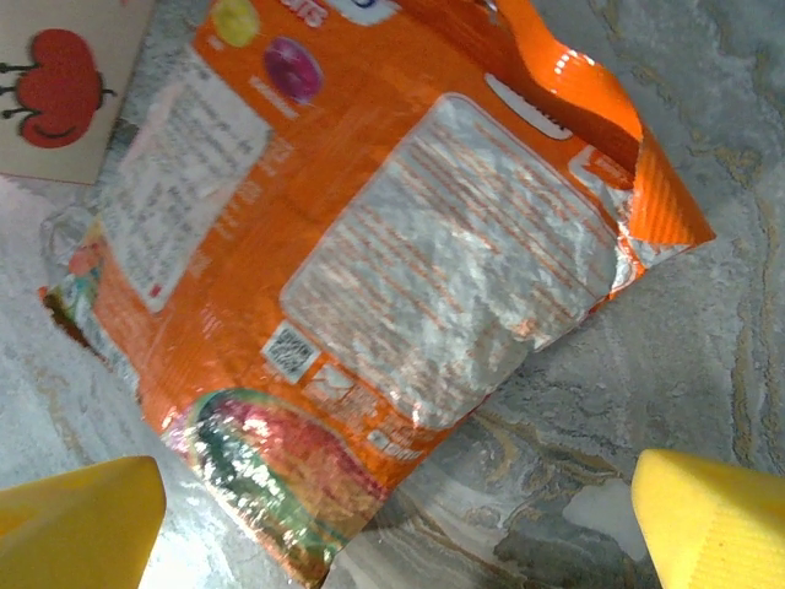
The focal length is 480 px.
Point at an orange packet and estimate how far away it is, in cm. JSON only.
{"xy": [374, 199], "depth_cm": 10.4}
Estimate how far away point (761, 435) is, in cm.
10.9
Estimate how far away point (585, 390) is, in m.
0.122
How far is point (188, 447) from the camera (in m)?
0.133
